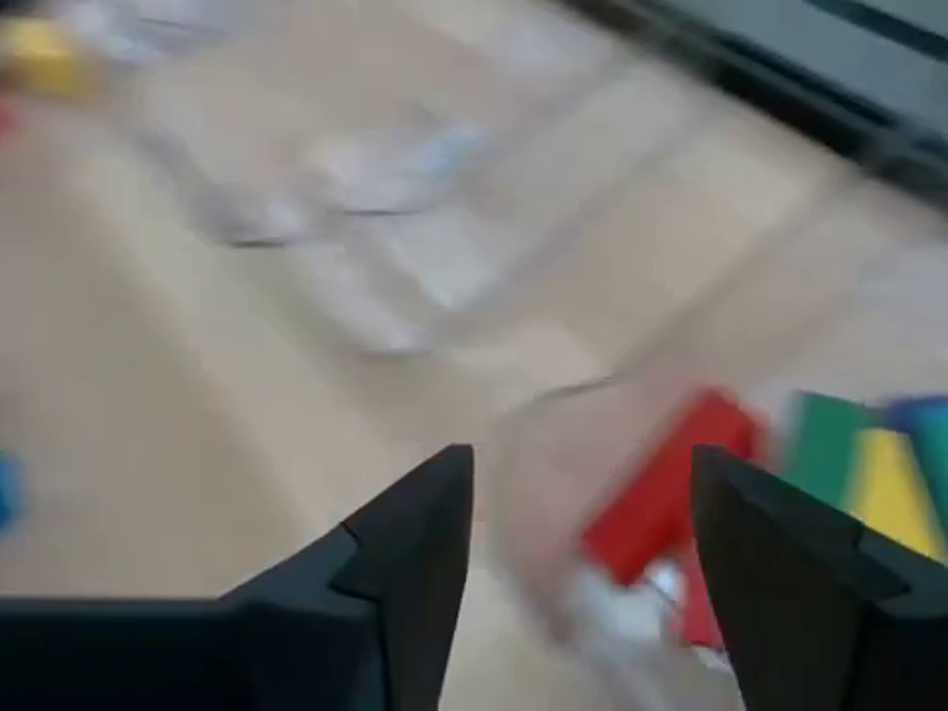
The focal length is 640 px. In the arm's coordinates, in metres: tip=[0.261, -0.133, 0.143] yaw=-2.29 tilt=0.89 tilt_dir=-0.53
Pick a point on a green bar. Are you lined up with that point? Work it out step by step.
Green bar: pixel (830, 421)
Going straight down, the gripper lands at: (641, 602)
Offset right in the image ≈ 0.072 m
Offset up in the image ≈ 0.054 m
Image right, in the arm's axes = (cos(yaw), sin(yaw)) = (cos(-2.29), sin(-2.29)) = (-0.659, -0.752)
Image up, in the arm's axes = (-sin(yaw), cos(yaw)) = (0.752, -0.659)
Move = offset right × image right + offset up × image up = 0.072 × (-0.659, -0.752) + 0.054 × (0.752, -0.659) = (-0.007, -0.090) m
Target = tip + move = (0.261, -0.133) + (-0.007, -0.090) = (0.254, -0.223) m
Distance to move = √((-0.007)² + (-0.090)²) = 0.090 m
Lined up (within 0.02 m)? 0.090 ≥ 0.02, so no
